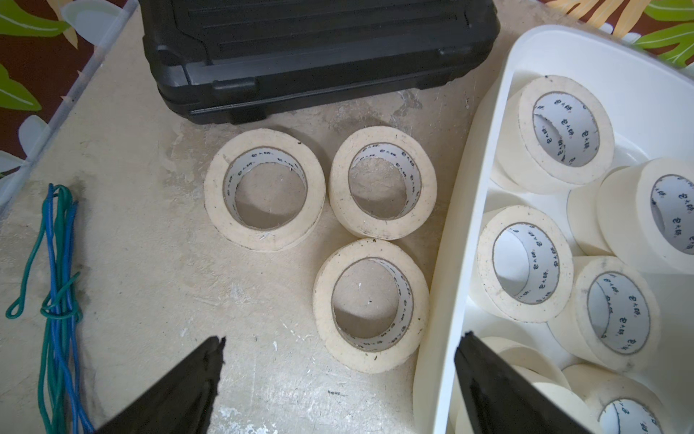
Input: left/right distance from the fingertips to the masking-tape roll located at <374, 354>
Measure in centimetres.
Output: 2.8 right
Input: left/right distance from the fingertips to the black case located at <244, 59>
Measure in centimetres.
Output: 8.9 left
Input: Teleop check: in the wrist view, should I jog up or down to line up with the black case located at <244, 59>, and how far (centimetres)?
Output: 10.5 up
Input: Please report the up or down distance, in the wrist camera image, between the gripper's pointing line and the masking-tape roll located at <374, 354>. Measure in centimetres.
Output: 12.1 down
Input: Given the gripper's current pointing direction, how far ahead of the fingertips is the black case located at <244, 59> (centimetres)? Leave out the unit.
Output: 18.8
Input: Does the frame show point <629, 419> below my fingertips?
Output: yes
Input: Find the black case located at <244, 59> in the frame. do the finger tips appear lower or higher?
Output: lower
